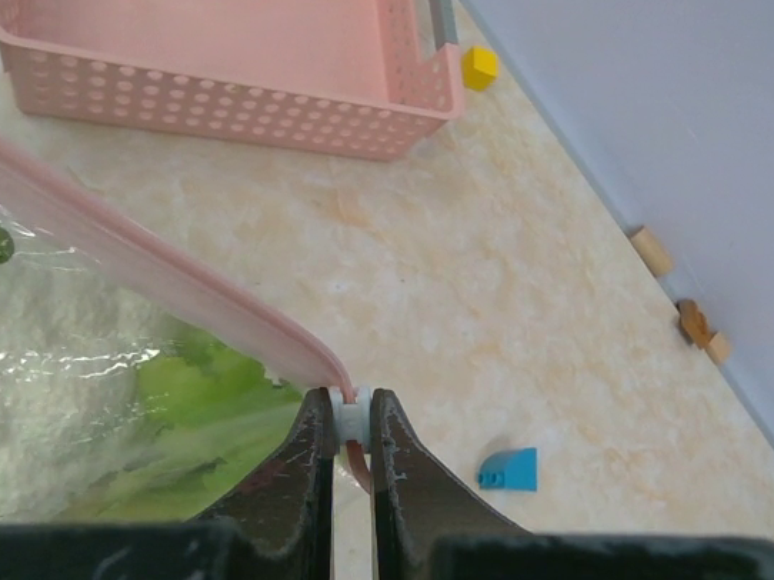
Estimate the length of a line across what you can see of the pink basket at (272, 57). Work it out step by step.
Physical span ≈ 28.8 cm
Edges: (3, 64), (459, 64)
Span in pixels = 459 − 3 = 456 px
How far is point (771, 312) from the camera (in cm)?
58.9
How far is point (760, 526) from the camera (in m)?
0.59
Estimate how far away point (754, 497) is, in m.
0.60
